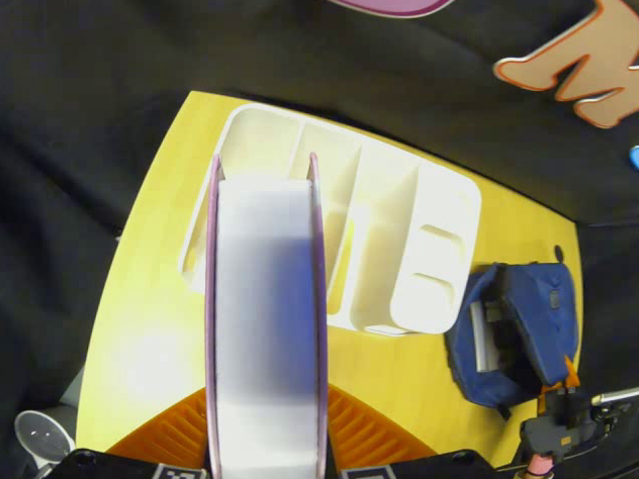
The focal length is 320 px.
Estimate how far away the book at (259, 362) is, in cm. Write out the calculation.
Real size: about 3.9 cm
Edges: (206, 362), (327, 362)
Size in the image = 327 - 206 = 121 px
Depth = focal length * real size / size in the image = 320 * 3.9 / 121 = 10.3 cm
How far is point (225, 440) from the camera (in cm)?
8.9
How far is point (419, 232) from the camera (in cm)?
36.6
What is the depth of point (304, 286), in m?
0.108
